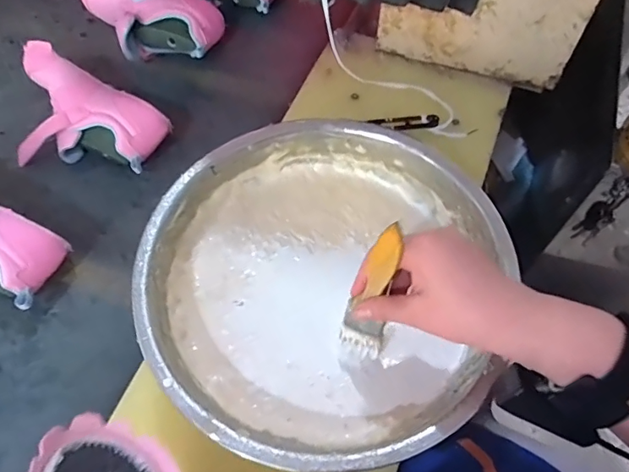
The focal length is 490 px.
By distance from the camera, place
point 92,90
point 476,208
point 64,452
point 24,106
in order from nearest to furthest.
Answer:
1. point 64,452
2. point 476,208
3. point 92,90
4. point 24,106

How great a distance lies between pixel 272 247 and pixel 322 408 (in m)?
0.17

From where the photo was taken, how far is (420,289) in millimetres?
355

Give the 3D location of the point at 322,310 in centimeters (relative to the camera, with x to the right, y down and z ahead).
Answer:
(0.8, 7.2, 48.3)

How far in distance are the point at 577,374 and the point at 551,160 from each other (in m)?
1.00

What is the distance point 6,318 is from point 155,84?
0.40 meters

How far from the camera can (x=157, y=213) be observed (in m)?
0.48

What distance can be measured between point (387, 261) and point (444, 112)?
367 millimetres

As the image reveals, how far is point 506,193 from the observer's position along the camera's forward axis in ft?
4.02

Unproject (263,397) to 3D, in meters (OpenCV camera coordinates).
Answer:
(-0.045, 0.143, 0.439)

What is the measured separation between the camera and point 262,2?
0.83 metres

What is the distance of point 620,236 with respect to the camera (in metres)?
1.02

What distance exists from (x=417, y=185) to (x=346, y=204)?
7.9 centimetres

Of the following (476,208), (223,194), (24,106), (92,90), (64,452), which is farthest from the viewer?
(24,106)

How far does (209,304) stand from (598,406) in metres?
0.33

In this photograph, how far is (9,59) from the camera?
791 mm

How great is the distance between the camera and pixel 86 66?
81.2 centimetres

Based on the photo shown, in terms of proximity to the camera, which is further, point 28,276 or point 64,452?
point 28,276

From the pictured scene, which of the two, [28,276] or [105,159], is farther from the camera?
[105,159]

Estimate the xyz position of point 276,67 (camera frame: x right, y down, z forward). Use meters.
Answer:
(-0.061, -0.269, 0.786)

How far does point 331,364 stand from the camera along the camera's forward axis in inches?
17.90

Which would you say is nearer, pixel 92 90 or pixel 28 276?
pixel 28 276

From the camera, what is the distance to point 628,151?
690 millimetres
